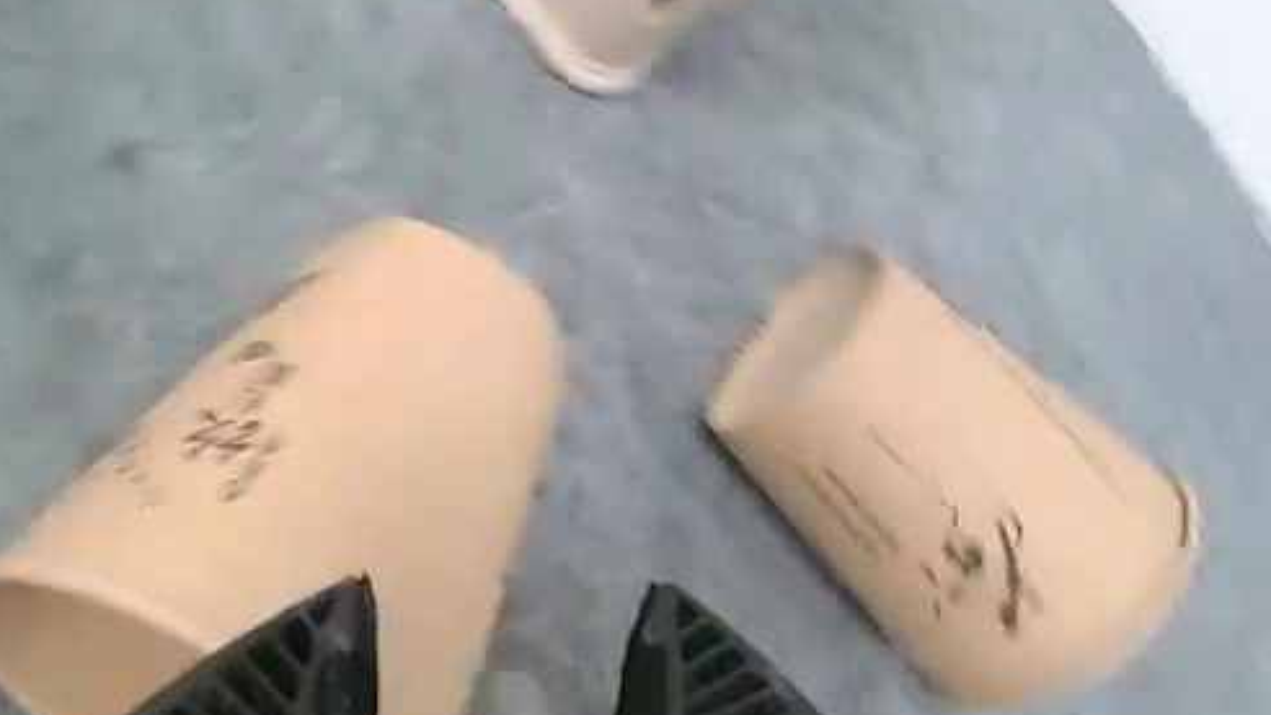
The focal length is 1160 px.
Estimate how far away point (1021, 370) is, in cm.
24.8
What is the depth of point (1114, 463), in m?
0.247
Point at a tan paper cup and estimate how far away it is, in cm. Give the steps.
Location: (1003, 533)
Edge pixels: (861, 602), (1035, 377)
Size in pixels = √((1035 − 861)² + (602 − 377)²) = 284 px
Physical size ≈ 6.1 cm
Depth = focal length × physical size / size in pixels = 1160 × 6.1 / 284 = 24.9 cm
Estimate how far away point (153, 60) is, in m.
0.221
